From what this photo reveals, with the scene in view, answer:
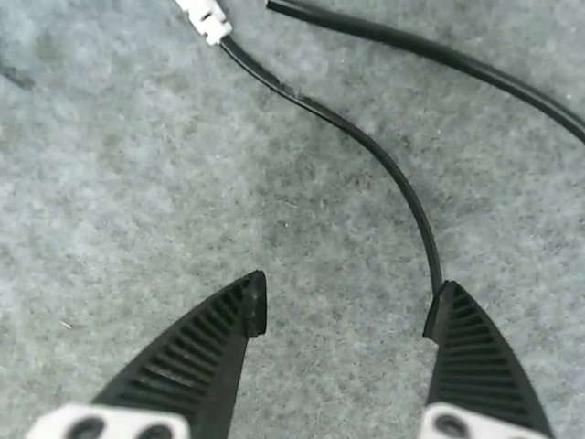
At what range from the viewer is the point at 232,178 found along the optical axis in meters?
0.135

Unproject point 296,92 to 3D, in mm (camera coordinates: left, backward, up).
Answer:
(2, -130, 40)

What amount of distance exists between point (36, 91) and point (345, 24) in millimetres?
97

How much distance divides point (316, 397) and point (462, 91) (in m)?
0.117

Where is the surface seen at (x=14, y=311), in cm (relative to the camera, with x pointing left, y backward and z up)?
(9.9, -14.1, -3.1)

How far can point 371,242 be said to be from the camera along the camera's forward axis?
0.461ft

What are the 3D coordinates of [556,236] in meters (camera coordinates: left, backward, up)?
(-0.087, -0.142, -0.006)

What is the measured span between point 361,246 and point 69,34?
113mm

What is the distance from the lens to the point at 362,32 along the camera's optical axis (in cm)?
12.6

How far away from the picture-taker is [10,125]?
129 mm

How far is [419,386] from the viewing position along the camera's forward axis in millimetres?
151

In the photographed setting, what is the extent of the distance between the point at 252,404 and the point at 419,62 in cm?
13.0

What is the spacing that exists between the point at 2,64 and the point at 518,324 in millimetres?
190

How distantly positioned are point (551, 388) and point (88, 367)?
0.553 feet

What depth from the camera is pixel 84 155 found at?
132 mm

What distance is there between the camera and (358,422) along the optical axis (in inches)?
6.04

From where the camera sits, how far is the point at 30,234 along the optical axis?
137 mm

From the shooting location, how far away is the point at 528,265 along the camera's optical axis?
144 millimetres
